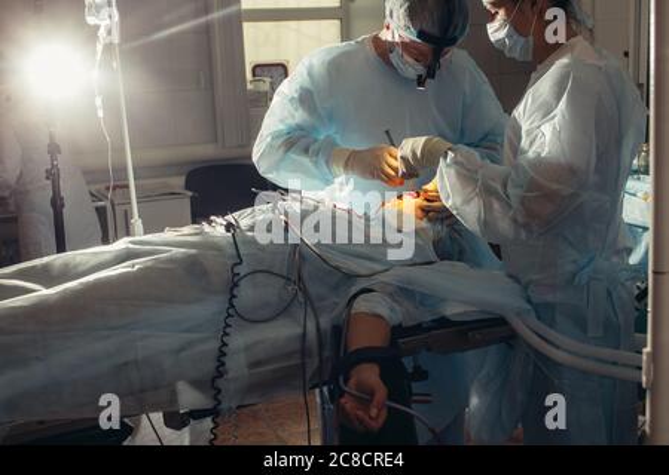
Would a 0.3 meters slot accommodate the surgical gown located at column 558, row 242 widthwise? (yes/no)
no
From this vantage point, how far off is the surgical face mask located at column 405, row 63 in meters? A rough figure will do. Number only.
4.2
